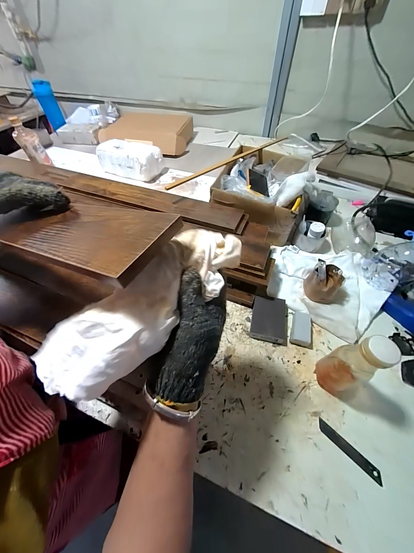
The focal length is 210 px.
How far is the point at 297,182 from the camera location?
54.2 centimetres

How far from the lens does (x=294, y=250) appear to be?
61.1 cm

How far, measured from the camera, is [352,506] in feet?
0.964

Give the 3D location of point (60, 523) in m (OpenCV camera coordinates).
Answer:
(-0.236, 0.396, 0.334)

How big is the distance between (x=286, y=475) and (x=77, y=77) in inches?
83.56

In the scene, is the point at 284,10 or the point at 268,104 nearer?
the point at 284,10

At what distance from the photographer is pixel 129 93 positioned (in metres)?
1.279

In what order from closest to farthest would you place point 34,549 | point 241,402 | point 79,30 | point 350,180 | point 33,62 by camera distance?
1. point 34,549
2. point 241,402
3. point 350,180
4. point 79,30
5. point 33,62

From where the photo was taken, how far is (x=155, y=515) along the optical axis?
0.604 feet

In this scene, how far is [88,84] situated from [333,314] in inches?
75.03

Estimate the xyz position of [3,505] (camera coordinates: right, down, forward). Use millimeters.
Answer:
(-153, 172, 156)

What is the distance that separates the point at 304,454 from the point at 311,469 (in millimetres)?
19

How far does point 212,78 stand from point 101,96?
0.790 m

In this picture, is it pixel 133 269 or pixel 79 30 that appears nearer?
pixel 133 269

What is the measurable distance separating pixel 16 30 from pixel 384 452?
247.3 centimetres

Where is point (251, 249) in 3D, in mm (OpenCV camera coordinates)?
(105, -62, 485)

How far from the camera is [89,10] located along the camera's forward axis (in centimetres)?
110.1

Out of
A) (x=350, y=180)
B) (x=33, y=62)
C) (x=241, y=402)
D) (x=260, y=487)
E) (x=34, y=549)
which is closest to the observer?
(x=34, y=549)

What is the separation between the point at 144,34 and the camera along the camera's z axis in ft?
3.563

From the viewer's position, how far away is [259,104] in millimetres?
1060

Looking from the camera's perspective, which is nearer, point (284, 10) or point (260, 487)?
point (260, 487)

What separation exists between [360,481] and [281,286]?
36.0 cm

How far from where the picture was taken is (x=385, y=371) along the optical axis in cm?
40.8
